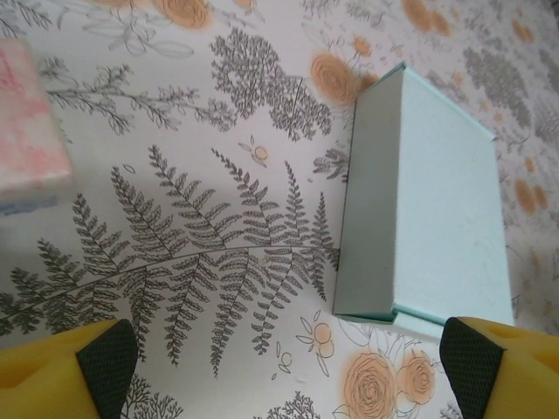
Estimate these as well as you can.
Find the distance between the spot at pixel 311,304 and the camera. In m, please. Leave out the unit. 0.176
How far is the spot at pixel 344,184 to the small pink-and-white packet seen at 31,122? In m, please. Leave out the unit. 0.159
Find the distance between the small pink-and-white packet seen at 31,122 and the camera. In m, please. Leave out the unit. 0.104
How far is the spot at pixel 344,184 from where the picture was taken? In m, please. Leave out the unit. 0.212
How far from the spot at pixel 311,304 is the spot at pixel 424,75? In m, please. Leave out the unit. 0.243
